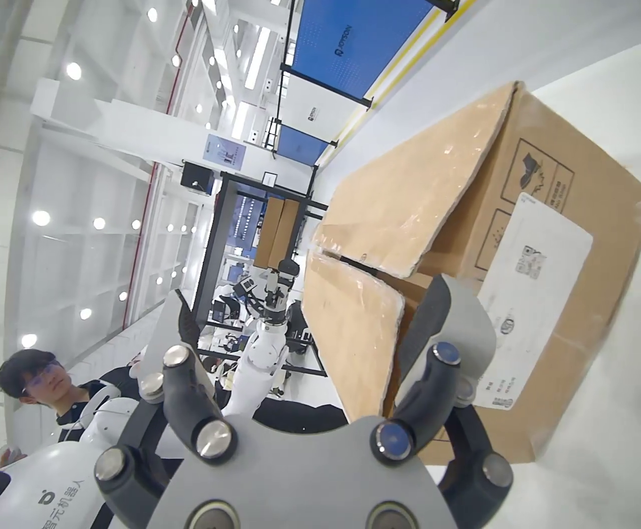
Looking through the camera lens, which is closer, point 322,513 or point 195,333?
point 322,513

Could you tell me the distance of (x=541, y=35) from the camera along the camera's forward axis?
36.42 inches

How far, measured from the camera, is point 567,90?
23.8cm

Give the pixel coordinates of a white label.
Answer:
[532, 295]

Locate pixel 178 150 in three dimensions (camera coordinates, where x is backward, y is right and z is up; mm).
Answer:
(-3408, -2000, 1587)

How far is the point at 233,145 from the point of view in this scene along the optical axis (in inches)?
135.26

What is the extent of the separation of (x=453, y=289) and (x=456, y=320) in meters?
0.012

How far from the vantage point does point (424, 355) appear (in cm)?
7.6

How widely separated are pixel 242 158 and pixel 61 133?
261.3 cm

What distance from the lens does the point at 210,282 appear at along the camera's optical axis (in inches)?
42.13

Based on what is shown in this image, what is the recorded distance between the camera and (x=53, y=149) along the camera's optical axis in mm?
3140

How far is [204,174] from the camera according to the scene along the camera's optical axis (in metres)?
3.429

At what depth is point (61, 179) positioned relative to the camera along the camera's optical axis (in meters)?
3.392

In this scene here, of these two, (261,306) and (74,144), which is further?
(74,144)

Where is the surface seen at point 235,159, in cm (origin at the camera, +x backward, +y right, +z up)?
(-348.6, -118.7, 146.0)

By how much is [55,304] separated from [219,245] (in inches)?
183.82

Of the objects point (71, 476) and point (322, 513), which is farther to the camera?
point (71, 476)

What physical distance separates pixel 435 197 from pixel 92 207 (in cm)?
557.9
